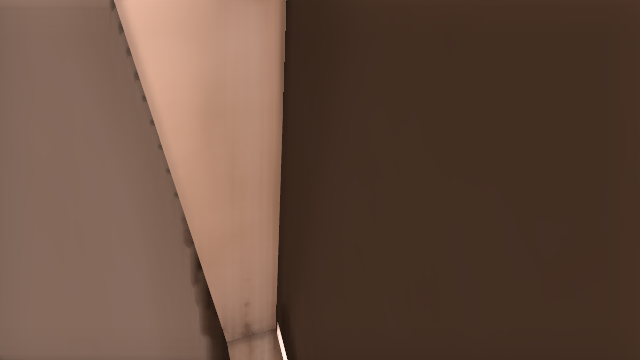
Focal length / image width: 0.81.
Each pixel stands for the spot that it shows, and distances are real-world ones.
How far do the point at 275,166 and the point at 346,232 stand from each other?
21.0cm

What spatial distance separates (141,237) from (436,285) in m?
0.114

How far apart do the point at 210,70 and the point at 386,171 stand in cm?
19.4

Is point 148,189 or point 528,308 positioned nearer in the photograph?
point 528,308

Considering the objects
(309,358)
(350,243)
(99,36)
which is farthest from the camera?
(309,358)

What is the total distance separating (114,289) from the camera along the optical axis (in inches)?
5.36

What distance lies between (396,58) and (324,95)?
10.8 cm

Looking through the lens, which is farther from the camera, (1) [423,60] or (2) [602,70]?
(1) [423,60]

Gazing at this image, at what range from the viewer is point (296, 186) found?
436 millimetres

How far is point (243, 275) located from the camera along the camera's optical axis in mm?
730

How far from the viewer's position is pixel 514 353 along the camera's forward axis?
5.59 inches

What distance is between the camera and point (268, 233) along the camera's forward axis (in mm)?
629

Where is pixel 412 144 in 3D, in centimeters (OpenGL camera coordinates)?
(3.2, 1.2, -18.0)

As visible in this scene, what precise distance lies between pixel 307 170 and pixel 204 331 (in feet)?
0.594

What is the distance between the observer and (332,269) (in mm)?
362

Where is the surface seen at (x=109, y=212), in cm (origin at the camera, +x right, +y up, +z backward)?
(-6.1, -0.9, -15.1)

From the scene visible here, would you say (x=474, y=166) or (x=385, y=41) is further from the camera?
(x=385, y=41)

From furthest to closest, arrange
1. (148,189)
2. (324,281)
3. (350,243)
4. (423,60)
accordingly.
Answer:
1. (324,281)
2. (350,243)
3. (148,189)
4. (423,60)

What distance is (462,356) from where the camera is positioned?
6.95 inches

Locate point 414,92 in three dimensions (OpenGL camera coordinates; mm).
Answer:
(31, 29, -170)

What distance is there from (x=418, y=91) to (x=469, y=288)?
0.210 feet

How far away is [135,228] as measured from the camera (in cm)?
19.3

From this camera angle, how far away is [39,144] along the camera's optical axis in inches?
3.90
